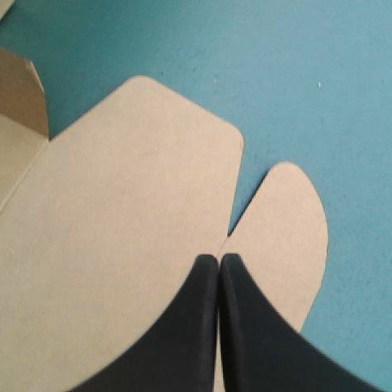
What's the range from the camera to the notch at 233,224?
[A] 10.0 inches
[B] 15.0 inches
B
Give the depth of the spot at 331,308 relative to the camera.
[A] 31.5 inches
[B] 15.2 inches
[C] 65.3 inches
B
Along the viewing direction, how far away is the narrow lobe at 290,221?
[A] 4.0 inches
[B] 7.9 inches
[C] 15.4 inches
C
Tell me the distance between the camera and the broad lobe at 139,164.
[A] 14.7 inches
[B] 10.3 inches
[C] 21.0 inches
A
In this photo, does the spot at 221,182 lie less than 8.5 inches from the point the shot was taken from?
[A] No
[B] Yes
A
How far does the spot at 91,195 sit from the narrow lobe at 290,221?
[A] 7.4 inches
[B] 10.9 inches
A
